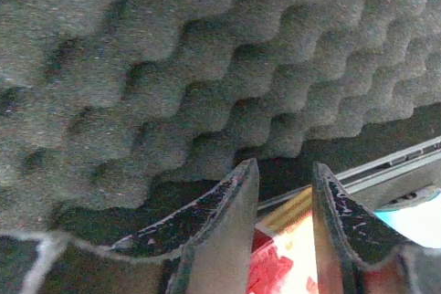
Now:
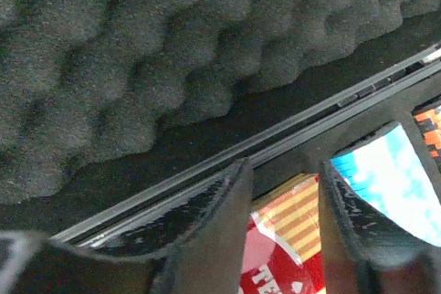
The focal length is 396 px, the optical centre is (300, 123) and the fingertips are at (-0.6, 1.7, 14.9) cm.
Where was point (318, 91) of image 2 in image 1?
[374, 148]
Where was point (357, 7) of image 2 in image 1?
[423, 78]
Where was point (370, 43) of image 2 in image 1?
[424, 109]
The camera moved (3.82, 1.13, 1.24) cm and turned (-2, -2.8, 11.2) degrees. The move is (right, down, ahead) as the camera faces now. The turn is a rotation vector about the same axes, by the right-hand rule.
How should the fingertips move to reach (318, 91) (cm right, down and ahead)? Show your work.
Same point in image 1: (374, 148)
Lens distortion: small
Without the rotation = (374, 148) rotated by (2, 2.8, -11.2) degrees = (396, 118)
Disparity in x = 396 - 318 = 78 px
Pixels from centre = 396 - 300 = 96 px
Depth = (focal length × move right - pixels from centre × move ahead) / disparity = (396 × 3.82 - 96 × 1.24) / 78 = (1512.72 - 119.04) / 78 = 1393.68 / 78 = 17.9 cm
Right of the camera = (x - centre x) × depth / focal length = (318 - 300) × 17.9 / 396 = 0.8 cm
Down from the camera = (y - centre y) × depth / focal length = (91 - 123) × 17.9 / 396 = -1.4 cm
Offset = (right, down, depth) - fingertips = (0.8, -1.4, 17.9) - (-0.6, 1.7, 14.9) = (1.4, -3.1, 3.0) cm
Between the fingers? no
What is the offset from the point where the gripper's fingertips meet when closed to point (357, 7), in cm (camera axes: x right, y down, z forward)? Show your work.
Same point in image 1: (423, 78)
Lens distortion: small
Without the rotation = (423, 78) rotated by (2, 2.8, -11.2) degrees = (432, 38)
Disparity in x = 432 - 357 = 75 px
Pixels from centre = 432 - 300 = 132 px
Depth = (focal length × move right - pixels from centre × move ahead) / disparity = (396 × 3.82 - 132 × 1.24) / 75 = (1512.72 - 163.68) / 75 = 1349.04 / 75 = 18.0 cm
Right of the camera = (x - centre x) × depth / focal length = (357 - 300) × 18.0 / 396 = 2.6 cm
Down from the camera = (y - centre y) × depth / focal length = (7 - 123) × 18.0 / 396 = -5.3 cm
Offset = (right, down, depth) - fingertips = (2.6, -5.3, 18.0) - (-0.6, 1.7, 14.9) = (3.2, -7.0, 3.1) cm
Between the fingers? no
